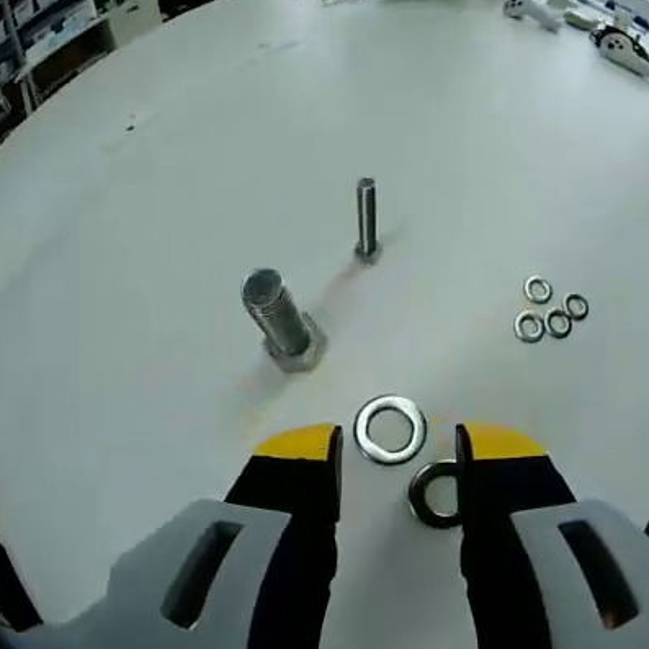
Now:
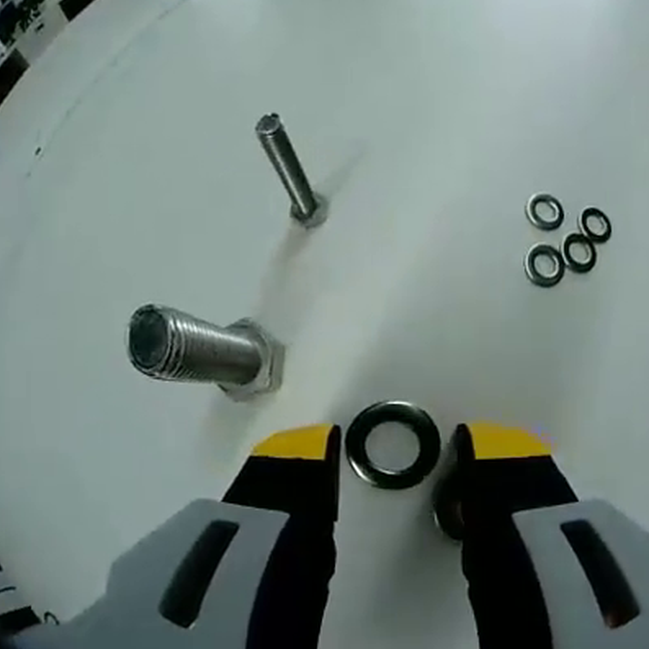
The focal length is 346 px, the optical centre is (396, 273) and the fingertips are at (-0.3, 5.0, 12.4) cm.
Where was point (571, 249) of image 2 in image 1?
[553, 320]
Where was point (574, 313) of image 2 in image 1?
[546, 367]
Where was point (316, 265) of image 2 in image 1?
[363, 294]
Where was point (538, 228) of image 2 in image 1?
[530, 300]
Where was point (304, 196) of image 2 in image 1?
[369, 240]
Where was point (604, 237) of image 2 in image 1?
[580, 317]
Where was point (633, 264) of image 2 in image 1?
[601, 341]
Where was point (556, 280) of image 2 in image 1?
[536, 339]
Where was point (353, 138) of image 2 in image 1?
[406, 201]
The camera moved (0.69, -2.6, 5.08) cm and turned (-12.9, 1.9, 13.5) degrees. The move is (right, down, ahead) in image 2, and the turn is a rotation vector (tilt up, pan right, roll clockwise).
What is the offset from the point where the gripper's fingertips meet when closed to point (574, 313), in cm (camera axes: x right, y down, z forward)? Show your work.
In image 1: (546, 367)
Lens distortion: large, but it mostly cancels out here
With the camera's turn undone = (546, 367) rotated by (12.9, -1.9, -13.5) degrees = (537, 252)
Disparity in y = 252 - 313 = -61 px
Pixels from centre = 252 - 273 = -21 px
Depth = (focal length * move down - pixels from centre * move ahead) / disparity = (346 * (-2.6) - (-21) * 5.08) / (-61) = (-899.6 - (-106.68)) / (-61) = -792.92 / (-61) = 13.0 cm
Right of the camera: about 7.4 cm
Down from the camera: about 1.7 cm
From the fingertips = (right, down, depth) - fingertips = (7.4, 1.7, 13.0) - (-0.3, 5.0, 12.4) = (7.7, -3.3, 0.6) cm
Between the fingers? no
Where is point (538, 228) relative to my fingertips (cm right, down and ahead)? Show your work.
In image 1: (530, 300)
Lens distortion: too large to triangulate
Estimated depth: about 14.9 cm
Right of the camera: about 6.5 cm
Down from the camera: about -2.1 cm
From the fingertips = (right, down, depth) - fingertips = (6.5, -2.1, 14.9) - (-0.3, 5.0, 12.4) = (6.8, -7.1, 2.5) cm
Between the fingers? no
